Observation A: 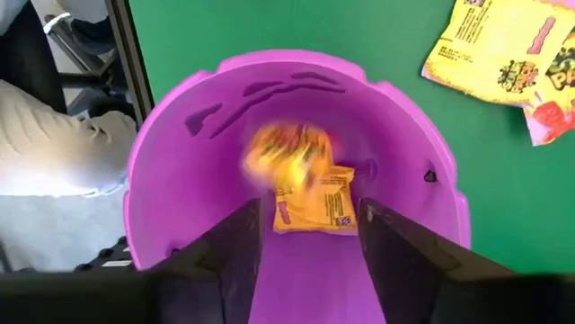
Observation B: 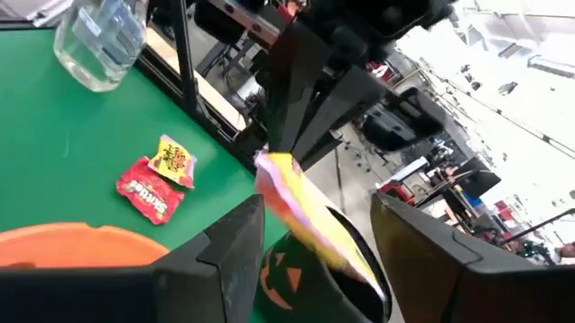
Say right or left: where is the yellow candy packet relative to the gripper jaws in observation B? Left.
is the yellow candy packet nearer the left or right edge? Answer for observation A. Right.
